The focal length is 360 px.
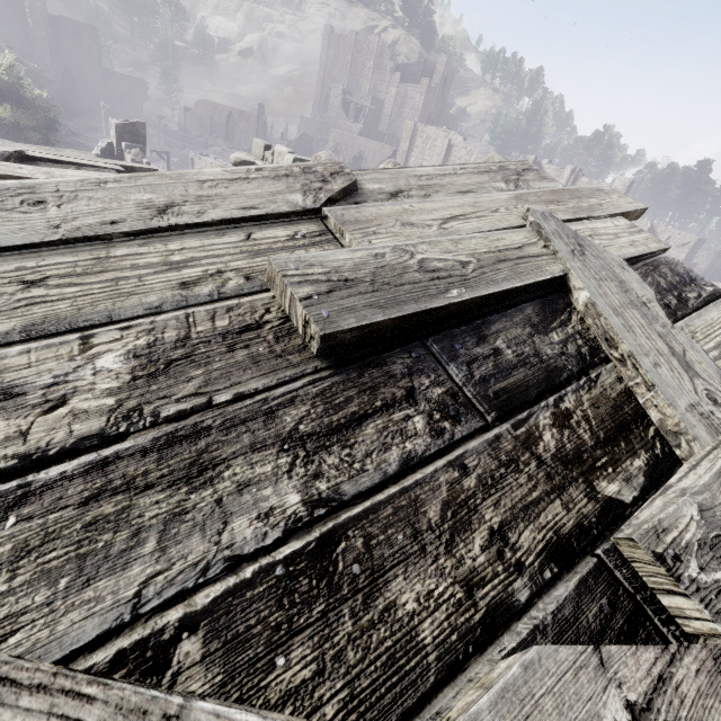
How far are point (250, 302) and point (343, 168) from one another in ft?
5.32

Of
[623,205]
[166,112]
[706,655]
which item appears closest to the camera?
[706,655]

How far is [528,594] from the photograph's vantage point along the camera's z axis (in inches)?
49.5

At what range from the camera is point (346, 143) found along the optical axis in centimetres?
4453

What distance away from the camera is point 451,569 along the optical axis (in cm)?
126

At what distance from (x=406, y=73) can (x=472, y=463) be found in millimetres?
82017

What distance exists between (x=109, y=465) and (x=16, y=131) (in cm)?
3039

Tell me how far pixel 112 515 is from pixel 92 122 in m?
67.8

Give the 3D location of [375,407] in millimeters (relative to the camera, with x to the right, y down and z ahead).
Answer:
(68, 209, 1609)

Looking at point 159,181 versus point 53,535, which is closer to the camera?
point 53,535

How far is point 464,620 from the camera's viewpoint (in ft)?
3.84

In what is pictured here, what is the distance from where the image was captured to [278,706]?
3.14ft

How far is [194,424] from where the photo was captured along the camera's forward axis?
1.39m

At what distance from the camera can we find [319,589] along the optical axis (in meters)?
1.14

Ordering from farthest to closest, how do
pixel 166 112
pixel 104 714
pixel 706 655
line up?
pixel 166 112
pixel 706 655
pixel 104 714

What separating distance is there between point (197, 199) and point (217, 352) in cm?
118

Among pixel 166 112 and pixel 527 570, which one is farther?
pixel 166 112

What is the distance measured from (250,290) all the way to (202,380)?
61 centimetres

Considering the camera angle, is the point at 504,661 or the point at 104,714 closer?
the point at 104,714

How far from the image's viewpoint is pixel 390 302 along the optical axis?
179 cm

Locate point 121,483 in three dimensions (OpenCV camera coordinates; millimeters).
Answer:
(-802, 413, 1208)

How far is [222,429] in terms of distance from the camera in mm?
1397

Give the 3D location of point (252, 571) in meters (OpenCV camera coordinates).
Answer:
(-0.34, 0.66, 1.13)
